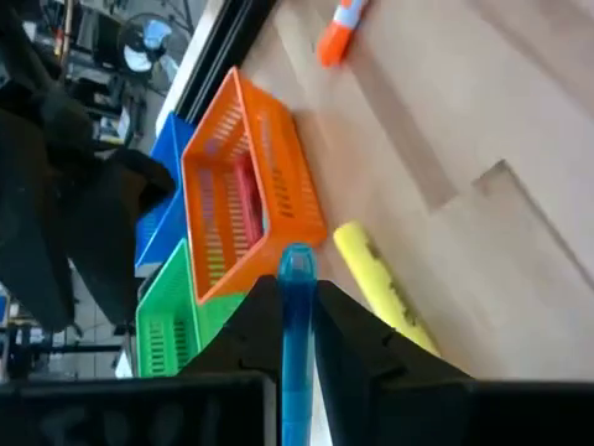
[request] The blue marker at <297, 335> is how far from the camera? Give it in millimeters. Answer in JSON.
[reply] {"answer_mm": 98}
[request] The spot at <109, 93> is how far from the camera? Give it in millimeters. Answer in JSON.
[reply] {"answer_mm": 3729}
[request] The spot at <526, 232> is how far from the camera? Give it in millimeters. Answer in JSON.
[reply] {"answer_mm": 175}
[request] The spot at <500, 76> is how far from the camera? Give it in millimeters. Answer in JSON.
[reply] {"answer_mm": 193}
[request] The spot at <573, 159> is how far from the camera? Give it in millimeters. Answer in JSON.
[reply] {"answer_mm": 165}
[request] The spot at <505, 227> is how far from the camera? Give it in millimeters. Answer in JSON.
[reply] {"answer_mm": 182}
